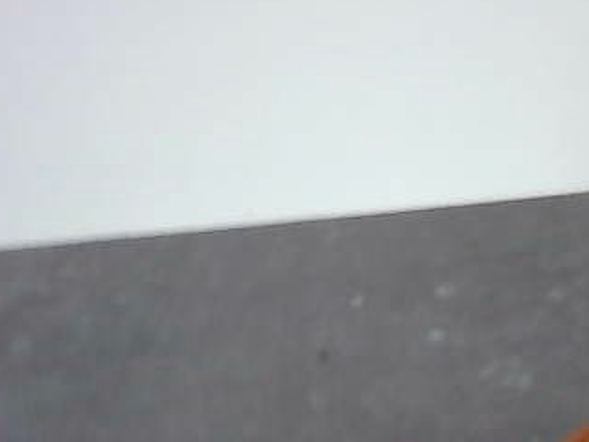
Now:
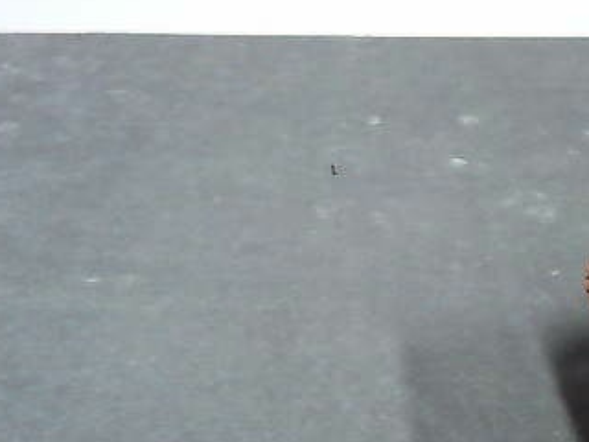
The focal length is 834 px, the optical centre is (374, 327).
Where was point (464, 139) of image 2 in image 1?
[441, 311]
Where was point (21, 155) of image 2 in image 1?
[35, 371]
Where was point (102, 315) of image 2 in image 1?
out of view
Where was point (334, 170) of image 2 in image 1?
[323, 356]
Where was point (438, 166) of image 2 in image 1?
[420, 341]
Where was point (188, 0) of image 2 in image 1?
[180, 201]
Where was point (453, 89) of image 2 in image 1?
[428, 261]
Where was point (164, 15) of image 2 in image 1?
[159, 216]
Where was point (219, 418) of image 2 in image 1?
out of view
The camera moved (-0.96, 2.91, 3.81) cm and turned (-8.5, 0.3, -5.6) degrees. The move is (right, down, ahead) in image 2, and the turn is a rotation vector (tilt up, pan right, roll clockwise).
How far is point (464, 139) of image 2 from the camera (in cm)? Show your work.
In image 1: (441, 311)
Lens distortion: small
Without the rotation = (441, 311) rotated by (8.5, -0.3, 5.6) degrees = (445, 193)
Shift in y = 193 - 139 = 54 px
Pixels from centre = 193 - 327 = -134 px
Depth = (focal length * move down - pixels from centre * move ahead) / shift = (834 * 2.91 - (-134) * 3.81) / 54 = (2426.94 - (-510.54)) / 54 = 2937.48 / 54 = 54.4 cm
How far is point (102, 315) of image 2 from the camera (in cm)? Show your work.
In image 1: out of view, so can't triangulate
Depth by eye: about 37.1 cm
